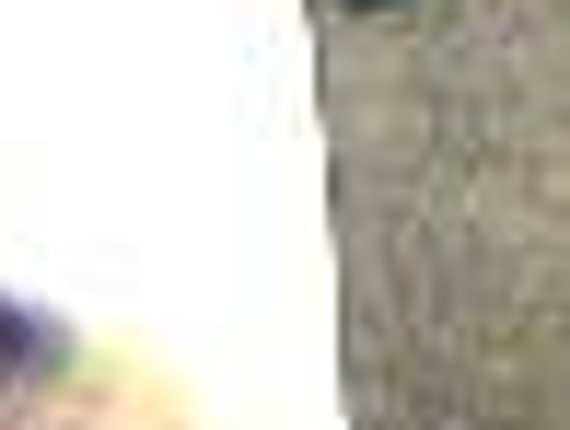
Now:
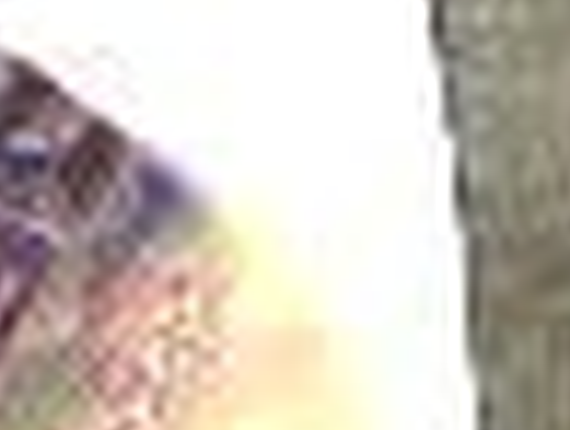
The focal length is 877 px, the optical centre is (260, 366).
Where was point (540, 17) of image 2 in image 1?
[436, 125]
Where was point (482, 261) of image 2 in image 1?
[363, 385]
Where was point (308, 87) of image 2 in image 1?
[189, 192]
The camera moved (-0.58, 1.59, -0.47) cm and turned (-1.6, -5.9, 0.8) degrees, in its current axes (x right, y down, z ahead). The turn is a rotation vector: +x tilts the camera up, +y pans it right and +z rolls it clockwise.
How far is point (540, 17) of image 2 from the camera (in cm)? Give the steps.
In image 1: (436, 125)
Lens distortion: too large to triangulate
Depth by eye ≈ 14.0 cm
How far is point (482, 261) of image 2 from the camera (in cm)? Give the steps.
In image 1: (363, 385)
Lens distortion: small
With the camera's turn undone = (363, 385) rotated by (1.6, 5.9, -0.8) degrees = (456, 359)
Parallax in y = 359 − 261 = 98 px
Pixels from centre = 359 − 366 = -7 px
Depth = (focal length × move down − pixels from centre × move ahead) / parallax = (877 × 1.59 − (-7) × (-0.47)) / 98 = (1394.43 − 3.29) / 98 = 1391.14 / 98 = 14.2 cm
